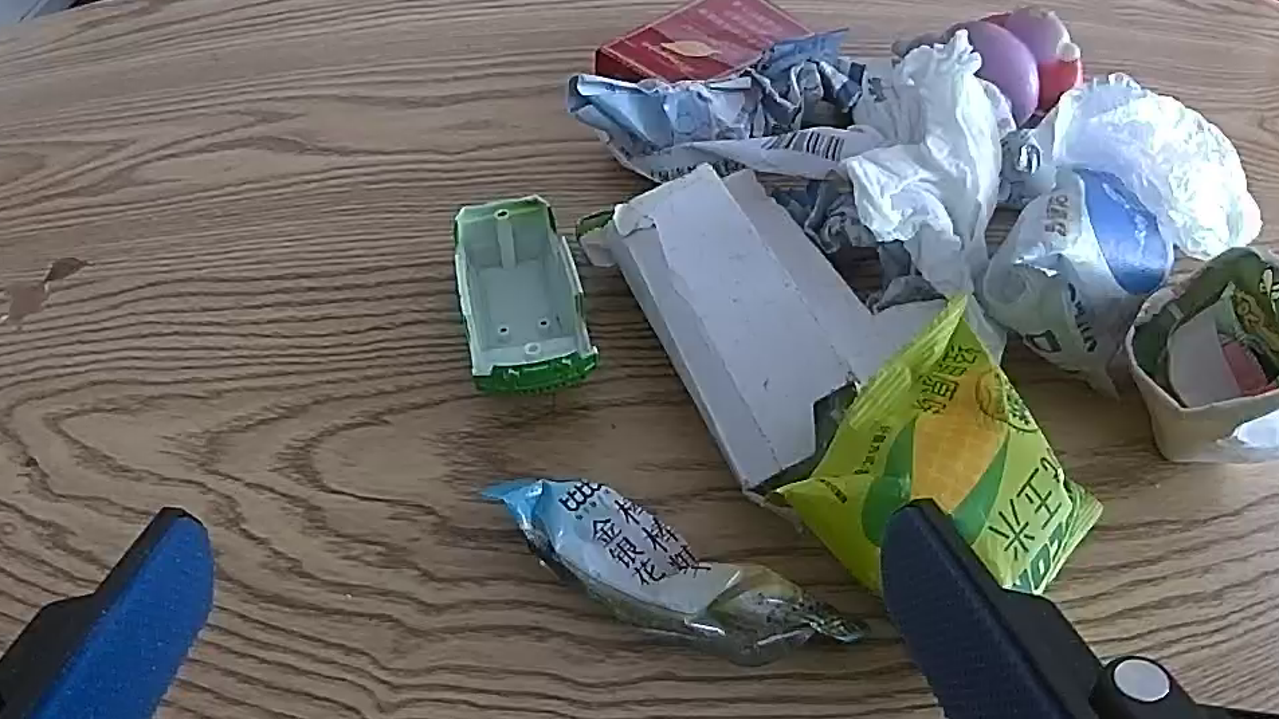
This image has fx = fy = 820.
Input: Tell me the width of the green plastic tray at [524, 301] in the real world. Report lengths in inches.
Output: About 1.4 inches.
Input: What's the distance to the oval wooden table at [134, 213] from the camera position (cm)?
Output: About 32.3 centimetres.
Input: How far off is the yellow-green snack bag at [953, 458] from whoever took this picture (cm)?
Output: About 16.0 centimetres.
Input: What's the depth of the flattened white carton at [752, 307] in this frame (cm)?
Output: About 21.7 centimetres.
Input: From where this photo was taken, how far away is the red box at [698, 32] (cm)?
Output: About 34.5 centimetres.
